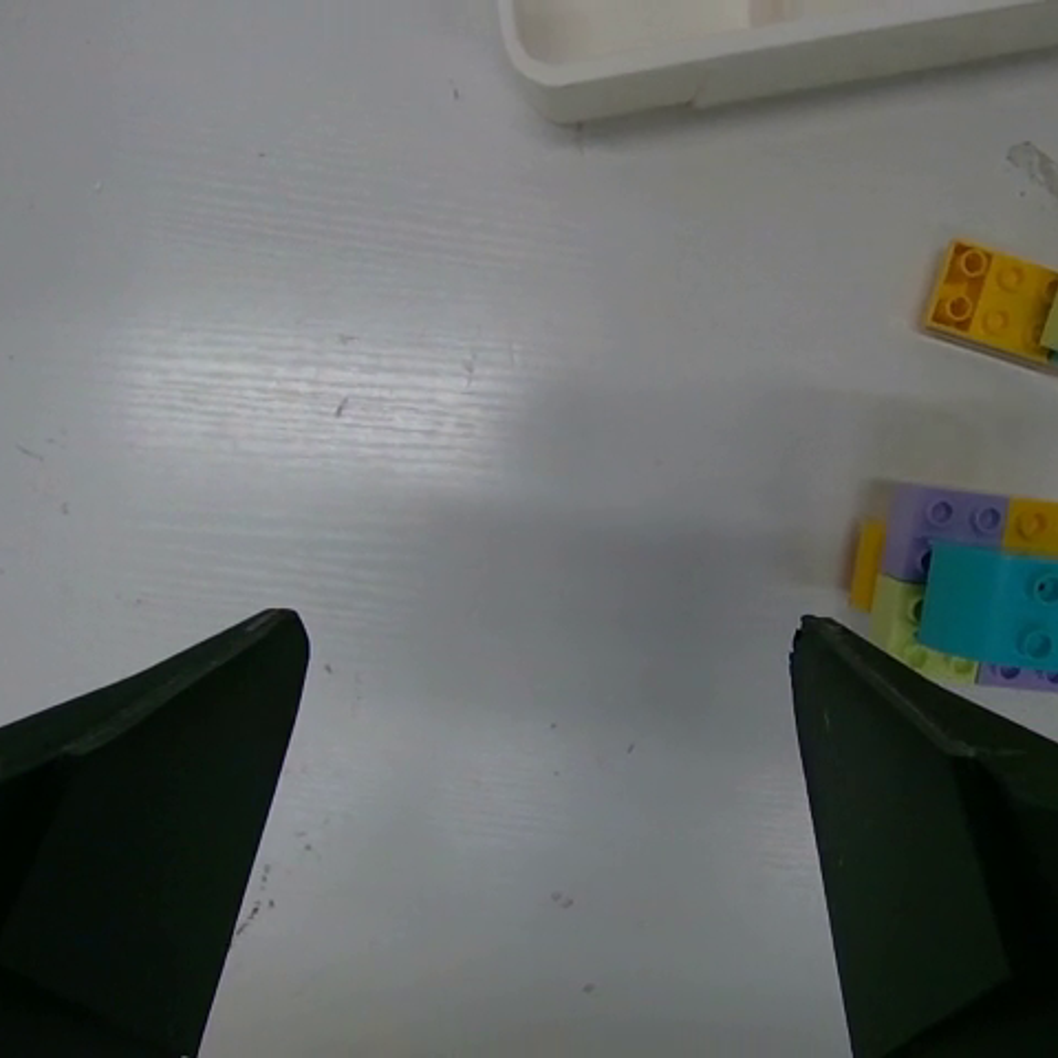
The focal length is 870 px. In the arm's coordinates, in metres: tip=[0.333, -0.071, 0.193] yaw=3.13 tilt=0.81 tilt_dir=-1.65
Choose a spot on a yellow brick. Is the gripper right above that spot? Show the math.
Yellow brick: pixel (873, 530)
Going straight down, the gripper lands at: (522, 543)
Offset right in the picture ≈ 0.127 m
Offset up in the picture ≈ 0.007 m
Picture right, in the arm's axes = (cos(yaw), sin(yaw)) = (cos(3.13), sin(3.13)) = (-1.000, 0.012)
Picture up, in the arm's axes = (-sin(yaw), cos(yaw)) = (-0.012, -1.000)
Move = offset right · picture right + offset up · picture up = 0.127 · (-1.000, 0.012) + 0.007 · (-0.012, -1.000) = (-0.127, -0.005) m
Target = tip + move = (0.333, -0.071) + (-0.127, -0.005) = (0.206, -0.076) m
Distance to move = √((-0.127)² + (-0.005)²) = 0.127 m
Lined up (within 0.02 m)? 0.127 ≥ 0.02, so no
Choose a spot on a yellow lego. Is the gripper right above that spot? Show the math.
Yellow lego: pixel (992, 303)
Going straight down, the gripper lands at: (522, 543)
Offset right in the picture ≈ 0.168 m
Offset up in the picture ≈ 0.089 m
Picture right, in the arm's axes = (cos(yaw), sin(yaw)) = (cos(3.13), sin(3.13)) = (-1.000, 0.012)
Picture up, in the arm's axes = (-sin(yaw), cos(yaw)) = (-0.012, -1.000)
Move = offset right · picture right + offset up · picture up = 0.168 · (-1.000, 0.012) + 0.089 · (-0.012, -1.000) = (-0.169, -0.087) m
Target = tip + move = (0.333, -0.071) + (-0.169, -0.087) = (0.164, -0.158) m
Distance to move = √((-0.169)² + (-0.087)²) = 0.190 m
Lined up (within 0.02 m)? 0.190 ≥ 0.02, so no
